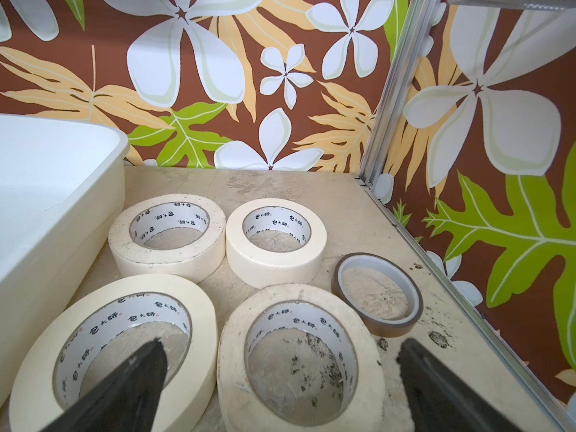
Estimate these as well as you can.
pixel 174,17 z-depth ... 14.1 in
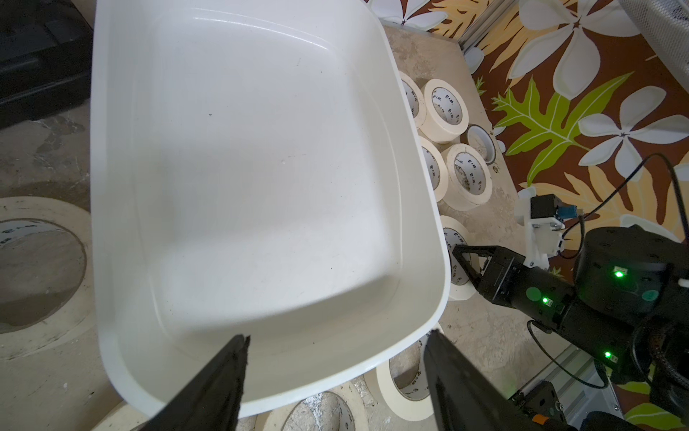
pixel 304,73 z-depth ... 15.4 in
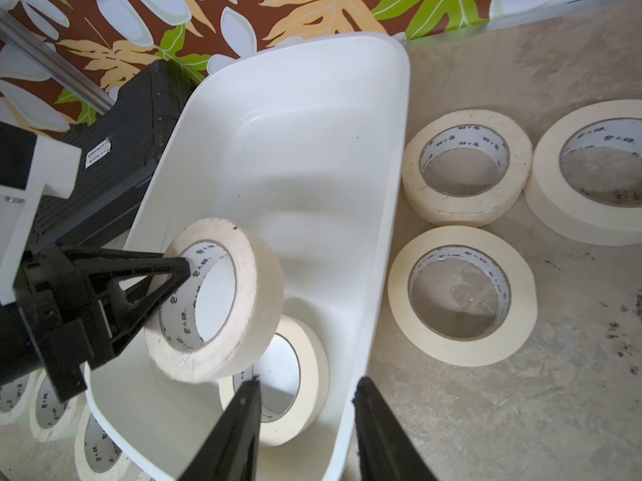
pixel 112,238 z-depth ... 19.4 in
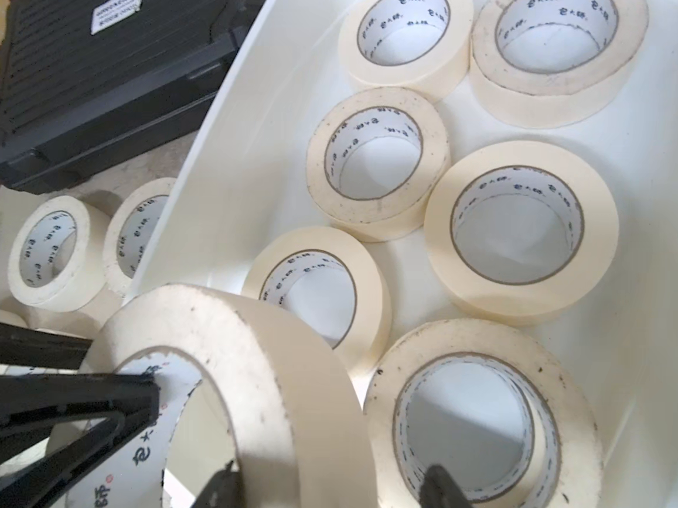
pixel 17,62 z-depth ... 18.3 in
